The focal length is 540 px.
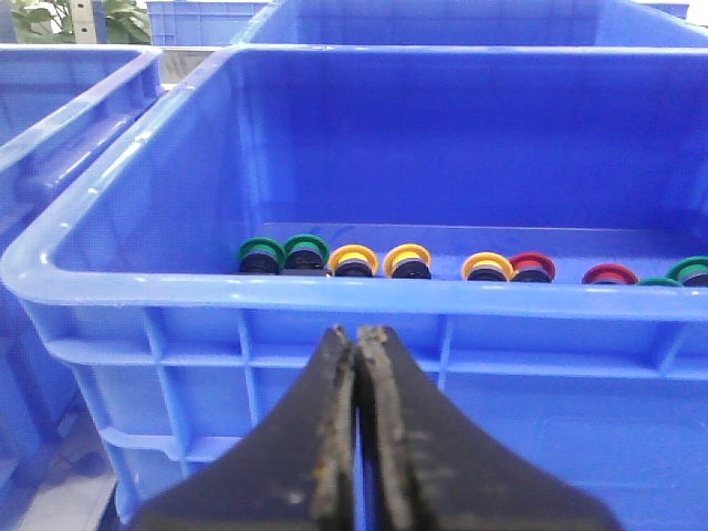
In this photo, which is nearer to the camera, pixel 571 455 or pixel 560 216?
pixel 571 455

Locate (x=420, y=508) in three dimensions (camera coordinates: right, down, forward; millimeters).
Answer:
(7, 30, 62)

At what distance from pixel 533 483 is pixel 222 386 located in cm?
15.2

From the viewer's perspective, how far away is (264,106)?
0.450m

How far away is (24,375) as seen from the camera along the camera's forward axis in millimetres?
268

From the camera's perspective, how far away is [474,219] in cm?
50.5

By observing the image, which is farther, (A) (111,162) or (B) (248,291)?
(A) (111,162)

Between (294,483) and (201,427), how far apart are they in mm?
162

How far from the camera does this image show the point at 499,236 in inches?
19.54

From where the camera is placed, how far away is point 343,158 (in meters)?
0.476

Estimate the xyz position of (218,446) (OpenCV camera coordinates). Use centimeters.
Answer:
(-5.3, 8.0, 21.2)

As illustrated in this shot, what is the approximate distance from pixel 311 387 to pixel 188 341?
103 millimetres

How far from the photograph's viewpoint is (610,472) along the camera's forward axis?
8.63 inches

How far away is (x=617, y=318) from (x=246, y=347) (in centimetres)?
11.7

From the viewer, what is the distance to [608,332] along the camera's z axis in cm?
17.7

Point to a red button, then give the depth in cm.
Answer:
(531,267), 40.7 cm

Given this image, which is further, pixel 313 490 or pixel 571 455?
pixel 571 455

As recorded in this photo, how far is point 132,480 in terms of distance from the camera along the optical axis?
23.4cm
